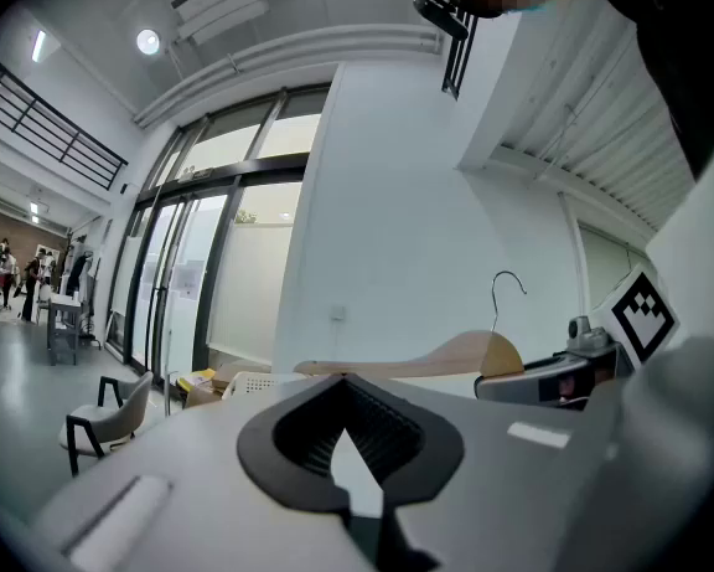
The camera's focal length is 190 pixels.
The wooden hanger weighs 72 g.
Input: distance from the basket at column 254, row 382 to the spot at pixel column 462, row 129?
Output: Approx. 2.411 m.
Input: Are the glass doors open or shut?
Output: The glass doors look shut.
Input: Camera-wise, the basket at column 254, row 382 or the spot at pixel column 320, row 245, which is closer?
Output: The basket at column 254, row 382.
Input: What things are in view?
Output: A wooden hanger with a metal hook, a table, a chair with dark armrests, glass doors, a black-and-white marker, railings and some people in the background.
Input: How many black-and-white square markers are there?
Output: Just one.
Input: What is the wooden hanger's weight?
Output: 72 g.
